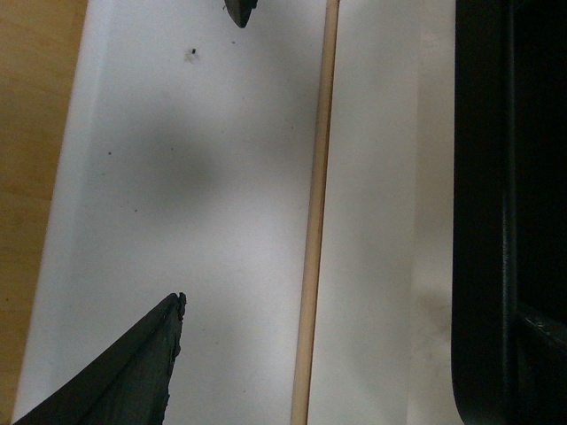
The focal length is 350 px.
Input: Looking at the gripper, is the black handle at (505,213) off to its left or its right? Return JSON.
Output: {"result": "right"}
